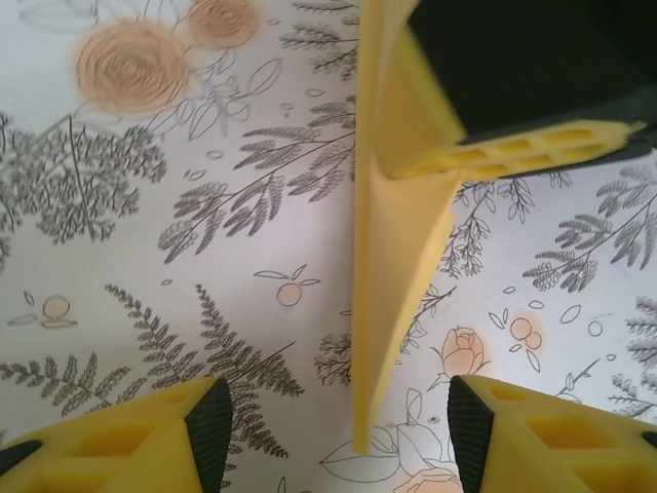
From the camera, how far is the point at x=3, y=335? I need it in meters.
Roughly 0.120 meters.
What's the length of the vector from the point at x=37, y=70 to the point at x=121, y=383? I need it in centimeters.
It's about 11.6 centimeters.
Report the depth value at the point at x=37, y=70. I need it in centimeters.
I'd say 14.4 centimeters.
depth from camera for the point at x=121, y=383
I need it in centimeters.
Its depth is about 12.2 centimeters.
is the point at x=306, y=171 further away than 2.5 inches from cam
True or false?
true
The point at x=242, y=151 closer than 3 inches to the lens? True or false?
false
